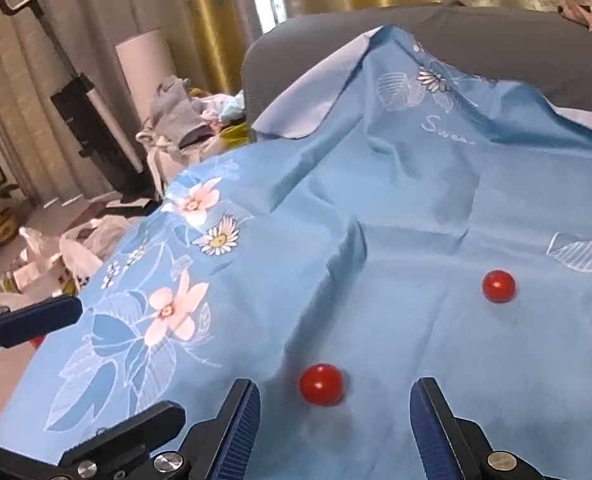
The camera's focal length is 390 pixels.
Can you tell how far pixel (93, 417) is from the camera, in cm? 29.2 cm.
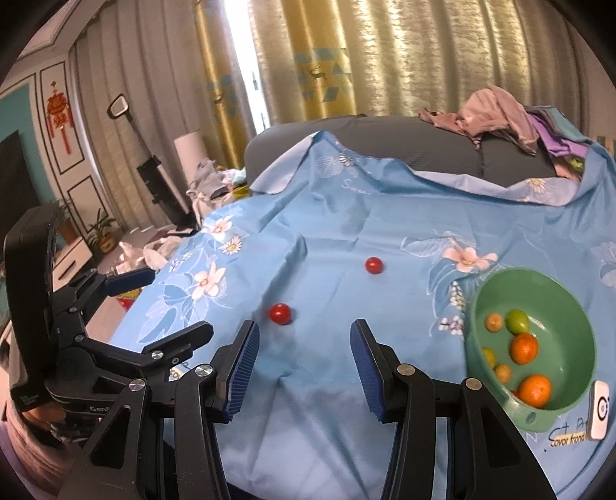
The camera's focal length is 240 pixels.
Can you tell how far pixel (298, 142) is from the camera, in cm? 66.0 cm.
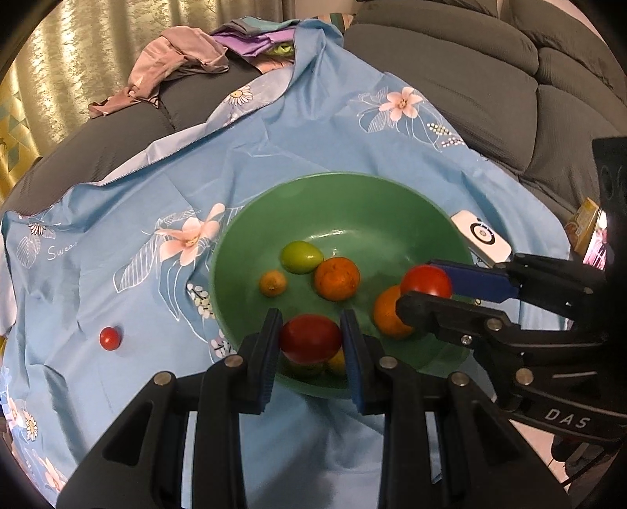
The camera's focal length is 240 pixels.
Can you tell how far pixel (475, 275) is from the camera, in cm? 10.9 cm.
